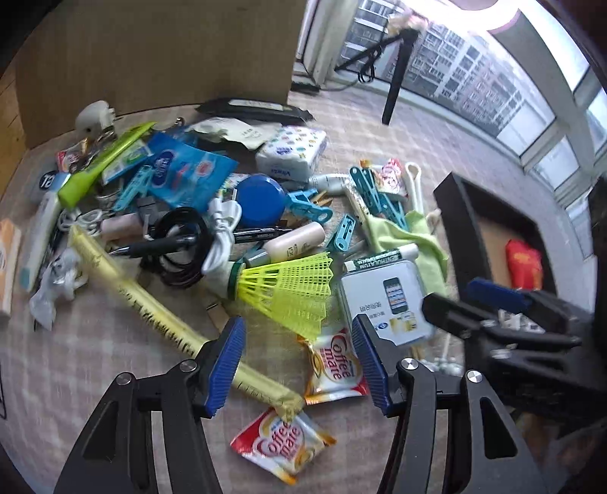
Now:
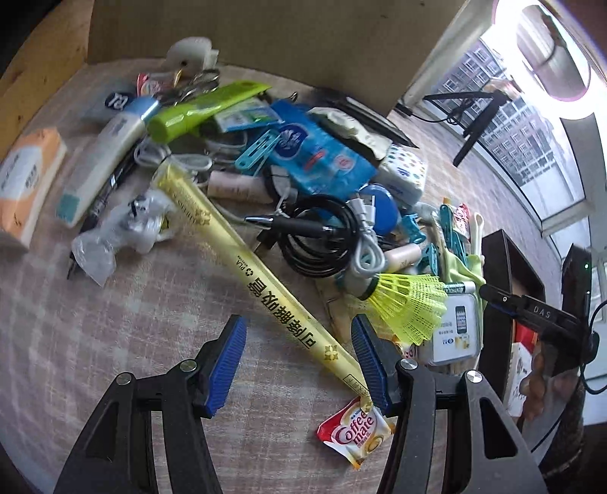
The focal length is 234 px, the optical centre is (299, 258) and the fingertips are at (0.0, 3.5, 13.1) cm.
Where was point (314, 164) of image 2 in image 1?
[180, 181]
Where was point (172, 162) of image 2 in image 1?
[76, 223]
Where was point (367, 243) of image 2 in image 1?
[215, 241]
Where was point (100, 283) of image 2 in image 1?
[49, 328]
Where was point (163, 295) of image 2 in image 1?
[89, 329]
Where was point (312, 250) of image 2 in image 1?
[178, 264]
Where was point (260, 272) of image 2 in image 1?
[137, 295]
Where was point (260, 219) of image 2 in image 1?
[120, 250]
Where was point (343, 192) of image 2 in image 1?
[205, 197]
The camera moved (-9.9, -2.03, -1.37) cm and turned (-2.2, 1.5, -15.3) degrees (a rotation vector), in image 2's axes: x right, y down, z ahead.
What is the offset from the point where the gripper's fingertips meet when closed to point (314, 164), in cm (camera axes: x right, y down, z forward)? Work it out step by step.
In image 1: (180, 181)
Lens distortion: too large to triangulate
Depth ≈ 18.2 cm
Right of the camera ≈ 1.2 cm
Down from the camera ≈ -7.7 cm
From the fingertips = (right, down, depth) - fingertips = (1.2, -7.7, 18.2) - (0.0, 3.5, 13.1) = (1.2, -11.2, 5.1) cm
If I closed now, would that point be between the fingertips? no
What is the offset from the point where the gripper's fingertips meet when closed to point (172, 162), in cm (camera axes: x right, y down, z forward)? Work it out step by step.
In image 1: (76, 223)
Lens distortion: too large to triangulate
Depth ≈ 15.1 cm
Right of the camera ≈ -9.9 cm
Down from the camera ≈ -7.4 cm
From the fingertips = (right, down, depth) - fingertips = (-9.9, -7.4, 15.1) - (0.0, 3.5, 13.1) = (-9.9, -10.9, 2.0) cm
If I closed now, would that point be between the fingertips? no
